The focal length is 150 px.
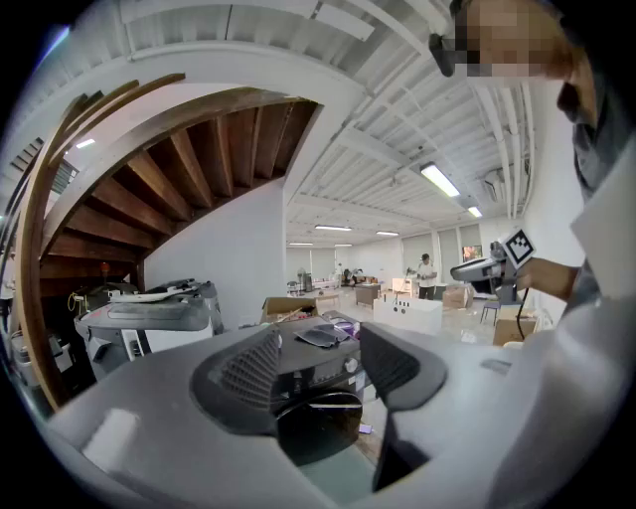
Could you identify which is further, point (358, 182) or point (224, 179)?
point (358, 182)

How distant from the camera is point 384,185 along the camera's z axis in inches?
94.83

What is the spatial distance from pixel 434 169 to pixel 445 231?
174.64 inches

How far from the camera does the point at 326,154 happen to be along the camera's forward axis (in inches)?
53.96

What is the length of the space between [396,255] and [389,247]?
0.446 m

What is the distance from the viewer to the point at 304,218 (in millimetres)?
4118

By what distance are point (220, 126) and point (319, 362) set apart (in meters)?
1.370

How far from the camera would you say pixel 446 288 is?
384.2 centimetres

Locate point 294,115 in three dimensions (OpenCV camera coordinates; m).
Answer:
(-0.220, -1.196, 1.026)

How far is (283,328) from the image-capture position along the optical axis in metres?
0.887

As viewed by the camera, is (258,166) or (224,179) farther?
(258,166)

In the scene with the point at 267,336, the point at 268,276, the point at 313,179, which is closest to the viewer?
the point at 267,336

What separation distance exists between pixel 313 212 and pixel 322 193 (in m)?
0.936

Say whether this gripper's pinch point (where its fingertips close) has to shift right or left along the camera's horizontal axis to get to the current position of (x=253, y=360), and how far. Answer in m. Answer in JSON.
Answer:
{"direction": "left", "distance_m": 0.048}

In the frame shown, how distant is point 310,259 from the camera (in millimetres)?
5862

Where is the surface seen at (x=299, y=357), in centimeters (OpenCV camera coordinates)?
(-8.9, 45.9, 57.5)

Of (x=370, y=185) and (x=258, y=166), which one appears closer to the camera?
(x=258, y=166)

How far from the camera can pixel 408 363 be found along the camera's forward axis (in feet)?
0.199

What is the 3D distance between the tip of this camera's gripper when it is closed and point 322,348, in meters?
0.675

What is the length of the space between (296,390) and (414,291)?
5.877 metres

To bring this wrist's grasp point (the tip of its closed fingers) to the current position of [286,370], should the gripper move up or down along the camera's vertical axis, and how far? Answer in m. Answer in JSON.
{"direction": "down", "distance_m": 0.397}

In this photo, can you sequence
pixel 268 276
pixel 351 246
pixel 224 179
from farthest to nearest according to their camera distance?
1. pixel 351 246
2. pixel 268 276
3. pixel 224 179

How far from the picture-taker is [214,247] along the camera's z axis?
4.990ft

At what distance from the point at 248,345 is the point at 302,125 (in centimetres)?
165.6

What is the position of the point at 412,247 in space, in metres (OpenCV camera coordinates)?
(3.552, -0.223, 5.194)

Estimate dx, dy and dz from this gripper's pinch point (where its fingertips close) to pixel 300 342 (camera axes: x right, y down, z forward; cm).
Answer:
(-11.0, 41.9, 60.6)

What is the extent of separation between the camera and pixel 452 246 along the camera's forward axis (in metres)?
4.205
